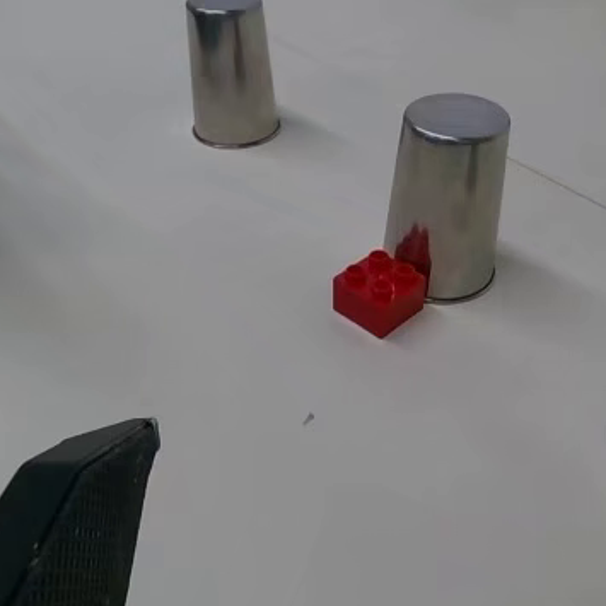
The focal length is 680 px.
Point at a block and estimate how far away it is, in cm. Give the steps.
Pixel: (379, 292)
Opposite edges: (349, 316), (411, 266)
Size in the image = sqrt((411 - 349)**2 + (316 - 266)**2) = 80 px
Physical size ~ 3.5 cm
Distance from the camera = focal length * physical size / size in the image = 680 * 3.5 / 80 = 29.8 cm
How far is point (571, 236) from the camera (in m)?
0.342
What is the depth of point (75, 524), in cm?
7.1
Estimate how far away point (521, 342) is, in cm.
28.9
